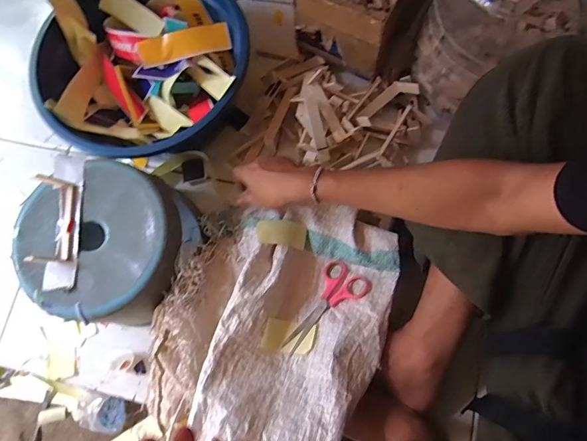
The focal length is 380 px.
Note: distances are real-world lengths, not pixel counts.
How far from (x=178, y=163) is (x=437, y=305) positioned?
50.6 centimetres

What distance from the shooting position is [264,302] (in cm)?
53.4

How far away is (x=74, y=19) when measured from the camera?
64.2 centimetres

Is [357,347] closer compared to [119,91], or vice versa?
[357,347]

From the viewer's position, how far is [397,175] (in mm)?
441

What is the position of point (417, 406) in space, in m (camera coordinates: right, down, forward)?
(0.176, 0.265, 0.547)

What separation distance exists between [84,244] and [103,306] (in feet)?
0.31

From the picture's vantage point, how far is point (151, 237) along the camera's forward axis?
0.53m

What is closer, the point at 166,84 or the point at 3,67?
the point at 166,84

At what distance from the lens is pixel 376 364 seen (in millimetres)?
534

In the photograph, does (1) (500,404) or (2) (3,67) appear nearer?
(1) (500,404)

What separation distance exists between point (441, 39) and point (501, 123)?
213 mm

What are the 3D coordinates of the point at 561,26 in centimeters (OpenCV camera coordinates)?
(41.5, -30.0, 59.5)

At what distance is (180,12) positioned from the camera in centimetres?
63.6

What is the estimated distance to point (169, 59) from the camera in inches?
25.89

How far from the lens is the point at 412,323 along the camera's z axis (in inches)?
21.11

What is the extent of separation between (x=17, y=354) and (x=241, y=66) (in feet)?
2.02

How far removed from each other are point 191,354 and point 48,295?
0.675 ft

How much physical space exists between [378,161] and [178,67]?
38.3 cm

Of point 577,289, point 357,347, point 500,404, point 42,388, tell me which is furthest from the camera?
point 42,388

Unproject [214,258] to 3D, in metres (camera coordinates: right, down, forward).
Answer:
(-0.121, 0.057, 0.587)

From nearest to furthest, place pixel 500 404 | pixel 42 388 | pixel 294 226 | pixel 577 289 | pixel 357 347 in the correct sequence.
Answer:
pixel 577 289 < pixel 500 404 < pixel 357 347 < pixel 294 226 < pixel 42 388

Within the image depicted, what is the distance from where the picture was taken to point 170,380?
594 mm
